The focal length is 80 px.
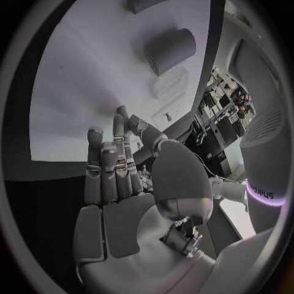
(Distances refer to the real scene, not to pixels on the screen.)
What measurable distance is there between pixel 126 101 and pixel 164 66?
74 mm

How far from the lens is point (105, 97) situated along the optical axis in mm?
96

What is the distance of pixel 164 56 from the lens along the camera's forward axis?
0.217ft

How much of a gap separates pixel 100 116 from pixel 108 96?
0.105ft

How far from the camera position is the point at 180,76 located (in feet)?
0.403

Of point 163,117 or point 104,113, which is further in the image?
point 163,117

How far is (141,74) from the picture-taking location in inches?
3.99

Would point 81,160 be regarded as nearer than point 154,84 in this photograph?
No

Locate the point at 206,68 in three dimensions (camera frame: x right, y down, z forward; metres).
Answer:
(0.159, -0.160, 0.140)

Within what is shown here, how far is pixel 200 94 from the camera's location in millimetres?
245

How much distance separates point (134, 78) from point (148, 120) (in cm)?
12.3

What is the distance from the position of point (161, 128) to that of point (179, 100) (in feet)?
0.444

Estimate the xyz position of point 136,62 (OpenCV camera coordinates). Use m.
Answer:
(-0.010, -0.085, 0.084)

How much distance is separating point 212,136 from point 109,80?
1.368 metres

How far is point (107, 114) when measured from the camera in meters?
0.121

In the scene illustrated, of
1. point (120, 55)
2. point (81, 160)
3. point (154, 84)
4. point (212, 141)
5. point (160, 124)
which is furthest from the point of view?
point (212, 141)

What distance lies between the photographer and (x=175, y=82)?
133mm

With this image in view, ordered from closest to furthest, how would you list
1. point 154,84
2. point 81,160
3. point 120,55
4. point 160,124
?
point 120,55
point 154,84
point 81,160
point 160,124

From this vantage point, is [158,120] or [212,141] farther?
[212,141]

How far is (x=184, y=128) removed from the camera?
22.66 inches

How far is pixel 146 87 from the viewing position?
0.414 ft

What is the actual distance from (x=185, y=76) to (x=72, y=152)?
0.877ft

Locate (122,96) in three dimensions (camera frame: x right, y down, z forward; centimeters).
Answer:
(-3.4, -6.0, 11.2)
